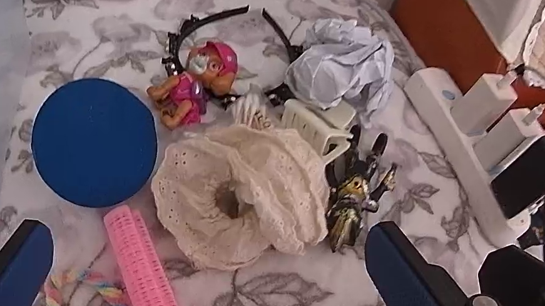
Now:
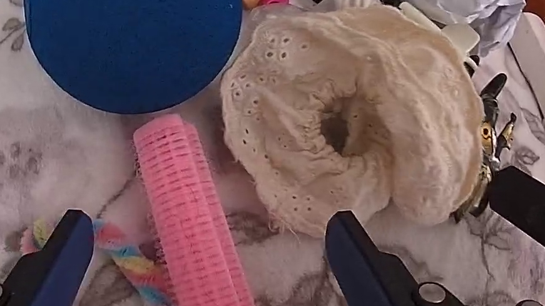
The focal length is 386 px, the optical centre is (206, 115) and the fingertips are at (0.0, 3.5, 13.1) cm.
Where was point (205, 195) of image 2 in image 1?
[144, 248]
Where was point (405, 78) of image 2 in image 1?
[245, 170]
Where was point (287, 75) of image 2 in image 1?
[189, 174]
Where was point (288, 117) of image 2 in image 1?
[192, 199]
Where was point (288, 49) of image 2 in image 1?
[186, 159]
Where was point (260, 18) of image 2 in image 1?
[178, 136]
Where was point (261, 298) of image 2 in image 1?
out of view
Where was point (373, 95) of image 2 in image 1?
[237, 180]
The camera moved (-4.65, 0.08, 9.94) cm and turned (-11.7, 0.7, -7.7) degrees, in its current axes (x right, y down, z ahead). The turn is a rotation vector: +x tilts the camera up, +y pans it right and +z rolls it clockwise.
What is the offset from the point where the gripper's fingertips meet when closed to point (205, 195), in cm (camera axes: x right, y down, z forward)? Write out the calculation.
Match in image 1: (144, 248)
Lens distortion: small
Corrected for the turn = (144, 248) rotated by (11.7, -0.7, 7.7) degrees = (131, 156)
Disparity in x = 131 - 205 = -74 px
Pixels from centre = 131 - 206 = -75 px
Depth = (focal length · move right - pixels from centre · move ahead) / disparity = (386 · (-4.65) - (-75) · 9.94) / (-74) = (-1794.9 - (-745.5)) / (-74) = -1049.4 / (-74) = 14.2 cm
Right of the camera = (x - centre x) · depth / focal length = (205 - 206) · 14.2 / 386 = 0.0 cm
Down from the camera = (y - centre y) · depth / focal length = (195 - 115) · 14.2 / 386 = 2.9 cm
From the fingertips = (right, down, depth) - fingertips = (0.0, 2.9, 14.2) - (0.0, 3.5, 13.1) = (0.0, -0.6, 1.1) cm
Between the fingers? maybe
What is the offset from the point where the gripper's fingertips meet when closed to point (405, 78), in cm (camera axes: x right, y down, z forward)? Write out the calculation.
Match in image 1: (245, 170)
Lens distortion: too large to triangulate
Estimated depth ≈ 11.1 cm
Right of the camera ≈ 6.3 cm
Down from the camera ≈ -1.2 cm
From the fingertips = (right, down, depth) - fingertips = (6.3, -1.2, 11.1) - (0.0, 3.5, 13.1) = (6.3, -4.7, -2.0) cm
Between the fingers? no
